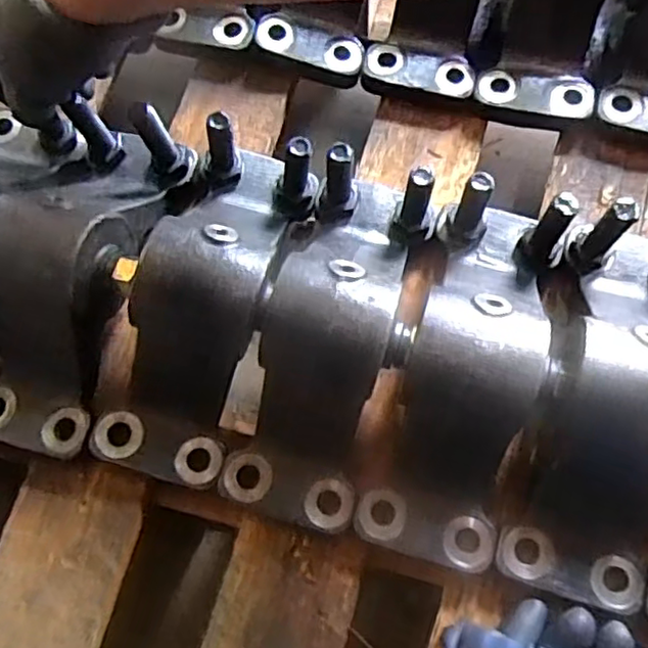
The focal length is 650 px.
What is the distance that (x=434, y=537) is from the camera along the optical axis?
1.233ft

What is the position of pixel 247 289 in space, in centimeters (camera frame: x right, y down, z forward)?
(-4.2, -1.9, 35.5)

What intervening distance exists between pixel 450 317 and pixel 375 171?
162 mm

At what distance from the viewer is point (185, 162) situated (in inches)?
17.76

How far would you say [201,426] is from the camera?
402 mm

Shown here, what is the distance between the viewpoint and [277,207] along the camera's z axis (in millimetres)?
444

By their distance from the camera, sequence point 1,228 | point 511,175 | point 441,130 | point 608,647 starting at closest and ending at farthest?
1. point 608,647
2. point 1,228
3. point 441,130
4. point 511,175

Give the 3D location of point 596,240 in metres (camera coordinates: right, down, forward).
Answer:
(0.173, -0.053, 0.411)

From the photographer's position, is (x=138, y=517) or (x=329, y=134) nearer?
(x=138, y=517)

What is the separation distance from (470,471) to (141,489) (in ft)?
0.668

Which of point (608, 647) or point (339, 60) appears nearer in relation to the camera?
point (608, 647)

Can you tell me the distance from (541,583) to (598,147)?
0.294 m

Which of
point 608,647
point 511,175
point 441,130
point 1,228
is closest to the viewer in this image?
point 608,647

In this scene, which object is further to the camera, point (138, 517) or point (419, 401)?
point (138, 517)

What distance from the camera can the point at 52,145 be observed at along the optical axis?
1.542 feet

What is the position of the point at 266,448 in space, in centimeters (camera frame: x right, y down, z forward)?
(-3.5, 7.4, 38.8)

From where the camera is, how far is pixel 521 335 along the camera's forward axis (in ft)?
1.132

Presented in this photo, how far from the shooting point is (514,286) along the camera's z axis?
39.2cm

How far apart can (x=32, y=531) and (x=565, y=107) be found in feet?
1.475

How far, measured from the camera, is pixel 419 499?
0.382 metres

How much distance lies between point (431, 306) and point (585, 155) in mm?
198

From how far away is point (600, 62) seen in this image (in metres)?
0.491

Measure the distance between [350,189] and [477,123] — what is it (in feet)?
0.376
